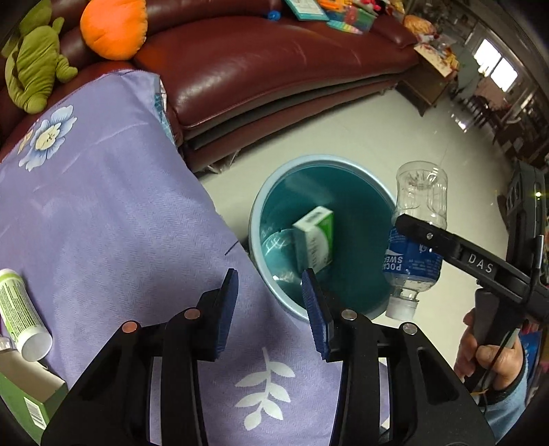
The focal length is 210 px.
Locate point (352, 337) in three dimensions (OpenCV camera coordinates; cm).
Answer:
(3.1, 4.1, 6.4)

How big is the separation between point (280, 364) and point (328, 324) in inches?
3.68

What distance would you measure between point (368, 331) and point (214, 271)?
11.8cm

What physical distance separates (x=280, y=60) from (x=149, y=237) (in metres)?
0.530

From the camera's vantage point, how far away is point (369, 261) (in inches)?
13.20

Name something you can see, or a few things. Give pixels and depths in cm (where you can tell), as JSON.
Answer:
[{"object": "open green carton", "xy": [31, 395]}, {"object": "green-and-white box", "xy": [314, 240]}, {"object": "purple cloth", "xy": [103, 223], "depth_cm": 14.7}, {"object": "white-and-green tube", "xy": [21, 309]}]

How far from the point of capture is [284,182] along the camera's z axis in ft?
0.913

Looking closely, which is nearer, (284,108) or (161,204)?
(161,204)

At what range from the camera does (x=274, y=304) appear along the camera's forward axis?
16.0 cm

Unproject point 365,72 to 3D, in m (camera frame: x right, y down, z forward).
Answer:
(0.408, -0.632, 0.644)

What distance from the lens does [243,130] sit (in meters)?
0.575

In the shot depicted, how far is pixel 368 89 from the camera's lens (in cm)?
87.0

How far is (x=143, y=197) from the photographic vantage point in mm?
163

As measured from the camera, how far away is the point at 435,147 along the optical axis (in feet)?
3.653

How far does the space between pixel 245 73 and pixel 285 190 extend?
1.075ft

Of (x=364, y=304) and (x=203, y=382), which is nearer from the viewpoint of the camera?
(x=203, y=382)

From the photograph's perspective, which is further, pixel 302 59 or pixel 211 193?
pixel 211 193

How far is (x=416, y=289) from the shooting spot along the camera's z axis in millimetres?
147
